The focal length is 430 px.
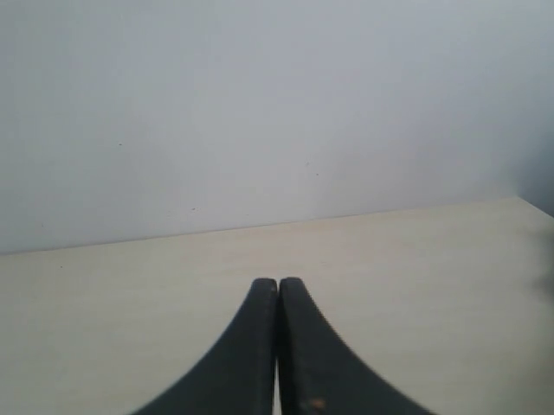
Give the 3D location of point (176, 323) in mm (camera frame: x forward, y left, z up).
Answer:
(494, 115, -154)

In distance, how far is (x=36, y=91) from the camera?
0.62 metres

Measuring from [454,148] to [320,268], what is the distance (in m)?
0.31

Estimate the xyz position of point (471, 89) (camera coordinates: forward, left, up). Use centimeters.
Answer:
(66.1, -30.0, 15.6)

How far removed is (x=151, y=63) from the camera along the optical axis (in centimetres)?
61.6

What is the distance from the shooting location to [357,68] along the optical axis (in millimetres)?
636

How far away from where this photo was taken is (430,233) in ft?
2.12

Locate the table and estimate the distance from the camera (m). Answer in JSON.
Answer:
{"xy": [415, 277], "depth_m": 0.542}

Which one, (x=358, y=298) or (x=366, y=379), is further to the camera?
(x=358, y=298)

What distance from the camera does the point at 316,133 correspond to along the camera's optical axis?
26.46 inches

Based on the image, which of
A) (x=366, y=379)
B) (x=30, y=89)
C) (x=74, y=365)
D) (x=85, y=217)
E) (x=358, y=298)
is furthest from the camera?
(x=85, y=217)

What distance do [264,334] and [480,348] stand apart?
40.9 centimetres

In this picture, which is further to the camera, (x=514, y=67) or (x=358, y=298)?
(x=514, y=67)

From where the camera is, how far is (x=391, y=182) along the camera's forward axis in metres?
0.72

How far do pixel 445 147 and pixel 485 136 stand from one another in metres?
0.07

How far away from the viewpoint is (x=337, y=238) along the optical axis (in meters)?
0.66

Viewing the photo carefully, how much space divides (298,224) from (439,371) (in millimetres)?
355

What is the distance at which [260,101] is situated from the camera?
2.121ft
